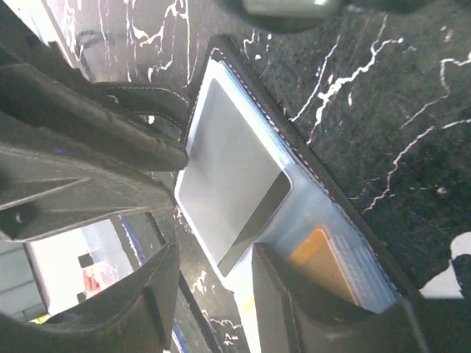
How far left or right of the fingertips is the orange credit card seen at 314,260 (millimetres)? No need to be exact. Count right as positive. +31
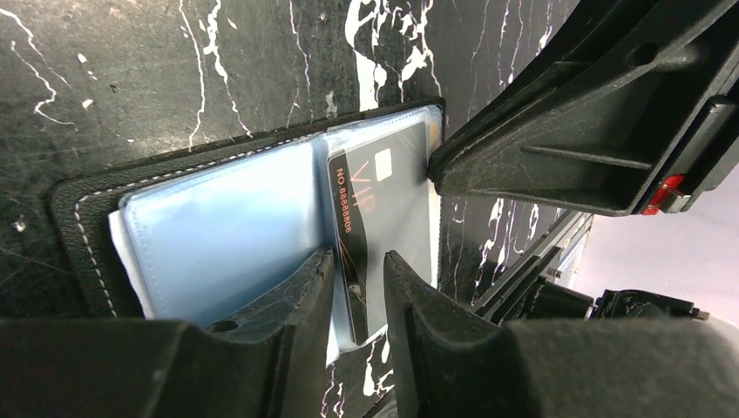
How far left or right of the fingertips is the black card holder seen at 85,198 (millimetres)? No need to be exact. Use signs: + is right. -61
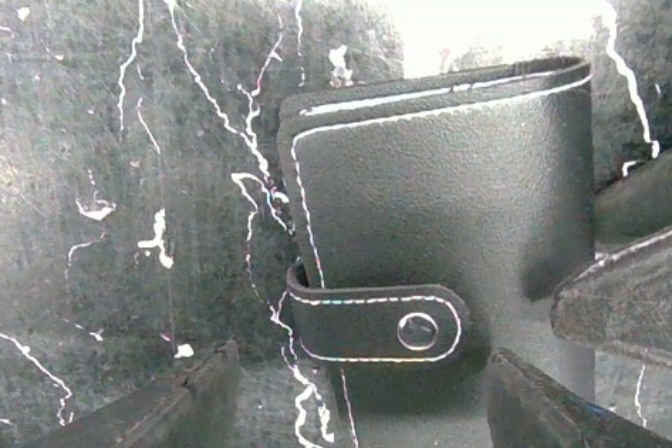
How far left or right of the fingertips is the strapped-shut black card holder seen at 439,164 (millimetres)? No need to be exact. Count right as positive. +18
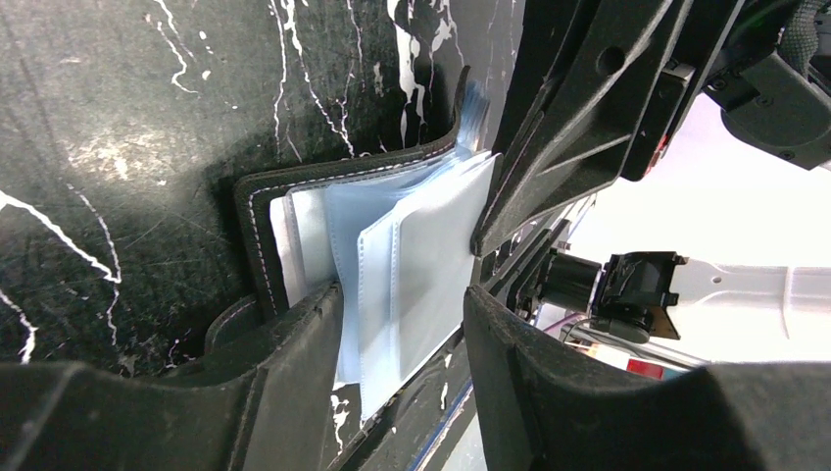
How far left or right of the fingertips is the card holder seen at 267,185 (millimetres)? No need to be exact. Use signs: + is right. -38
